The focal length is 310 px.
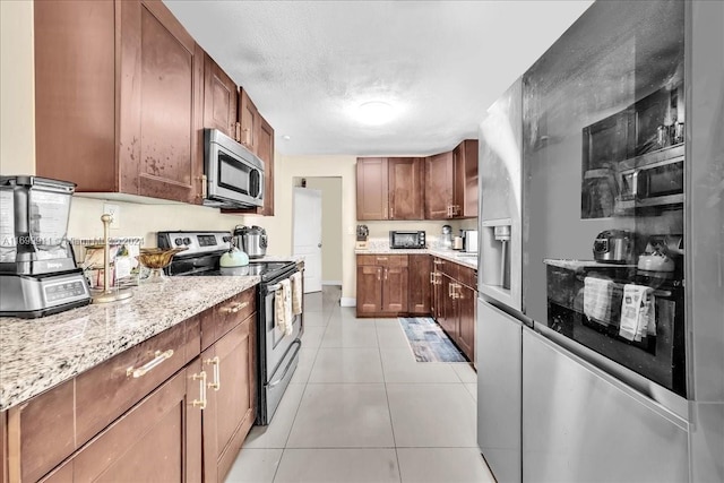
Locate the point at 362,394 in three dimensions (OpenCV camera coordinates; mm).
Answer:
(4, 1065, 2193)

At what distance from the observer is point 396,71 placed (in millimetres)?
2293

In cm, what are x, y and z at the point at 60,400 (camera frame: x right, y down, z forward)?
(-57, 30, 60)

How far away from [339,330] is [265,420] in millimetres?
1862

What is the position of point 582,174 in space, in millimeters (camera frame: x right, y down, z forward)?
(592, -180, 846)

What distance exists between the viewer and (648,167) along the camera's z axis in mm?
656

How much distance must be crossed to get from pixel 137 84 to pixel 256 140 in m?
1.45

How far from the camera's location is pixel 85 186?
1164 mm

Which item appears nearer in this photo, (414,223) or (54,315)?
(54,315)

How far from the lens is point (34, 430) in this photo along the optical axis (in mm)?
543

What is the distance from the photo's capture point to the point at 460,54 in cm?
208

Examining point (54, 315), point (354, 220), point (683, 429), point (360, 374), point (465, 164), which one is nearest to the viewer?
point (683, 429)

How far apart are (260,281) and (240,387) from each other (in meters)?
0.55

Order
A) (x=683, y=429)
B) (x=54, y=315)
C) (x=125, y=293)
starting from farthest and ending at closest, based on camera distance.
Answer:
(x=125, y=293), (x=54, y=315), (x=683, y=429)

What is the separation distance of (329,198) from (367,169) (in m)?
2.43

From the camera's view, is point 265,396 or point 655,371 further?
point 265,396

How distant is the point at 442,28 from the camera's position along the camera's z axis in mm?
1812

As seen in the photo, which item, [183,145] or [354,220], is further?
[354,220]

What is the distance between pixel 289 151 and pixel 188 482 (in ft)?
13.1

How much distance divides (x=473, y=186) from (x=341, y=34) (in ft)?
8.39

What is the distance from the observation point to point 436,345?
10.3 ft

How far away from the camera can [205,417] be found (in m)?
1.17

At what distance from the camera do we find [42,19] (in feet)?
3.80
